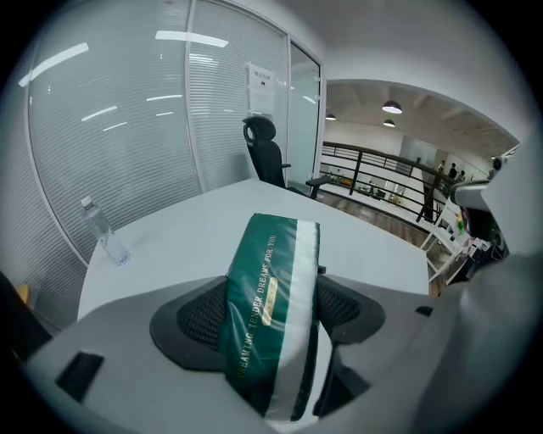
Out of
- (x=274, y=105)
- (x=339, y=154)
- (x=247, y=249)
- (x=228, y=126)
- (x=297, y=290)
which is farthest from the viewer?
(x=339, y=154)

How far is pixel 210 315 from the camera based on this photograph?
0.06 m

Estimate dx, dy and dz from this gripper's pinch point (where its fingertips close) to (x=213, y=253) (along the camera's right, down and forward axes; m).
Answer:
(-0.164, 0.051, 0.222)

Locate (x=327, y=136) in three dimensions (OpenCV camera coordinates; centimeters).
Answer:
(261.4, -362.9, 498.7)

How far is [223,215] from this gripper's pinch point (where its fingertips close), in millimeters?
428

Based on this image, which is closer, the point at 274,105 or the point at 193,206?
the point at 193,206

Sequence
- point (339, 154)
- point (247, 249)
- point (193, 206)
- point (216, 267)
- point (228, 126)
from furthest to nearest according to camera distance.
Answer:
point (339, 154), point (228, 126), point (193, 206), point (216, 267), point (247, 249)

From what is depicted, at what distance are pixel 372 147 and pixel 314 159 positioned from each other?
153.37 inches

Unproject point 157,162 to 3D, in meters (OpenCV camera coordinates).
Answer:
(-0.711, -0.344, 0.620)

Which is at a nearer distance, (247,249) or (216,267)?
(247,249)

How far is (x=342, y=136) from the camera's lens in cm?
451.6

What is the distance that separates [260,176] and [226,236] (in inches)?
32.30

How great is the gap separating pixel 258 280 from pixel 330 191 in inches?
106.23

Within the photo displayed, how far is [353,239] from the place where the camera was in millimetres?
368

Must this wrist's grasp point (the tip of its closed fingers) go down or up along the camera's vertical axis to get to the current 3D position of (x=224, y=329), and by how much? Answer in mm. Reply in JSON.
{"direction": "down", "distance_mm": 23}

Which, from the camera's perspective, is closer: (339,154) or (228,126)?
(228,126)

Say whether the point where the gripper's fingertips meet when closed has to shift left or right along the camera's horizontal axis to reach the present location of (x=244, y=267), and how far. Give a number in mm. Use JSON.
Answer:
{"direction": "left", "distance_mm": 27}

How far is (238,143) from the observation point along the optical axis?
1.00 meters

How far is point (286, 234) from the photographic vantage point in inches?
4.16

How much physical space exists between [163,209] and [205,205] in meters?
0.24

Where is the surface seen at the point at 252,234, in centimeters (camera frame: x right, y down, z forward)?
(-1.5, 1.5, 10.8)

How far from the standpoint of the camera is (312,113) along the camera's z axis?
164.0cm

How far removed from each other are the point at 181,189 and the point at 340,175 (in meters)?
2.80

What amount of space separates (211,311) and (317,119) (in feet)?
8.47

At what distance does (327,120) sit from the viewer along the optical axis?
15.176 feet

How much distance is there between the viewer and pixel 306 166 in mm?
2105

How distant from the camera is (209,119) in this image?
74.3 cm
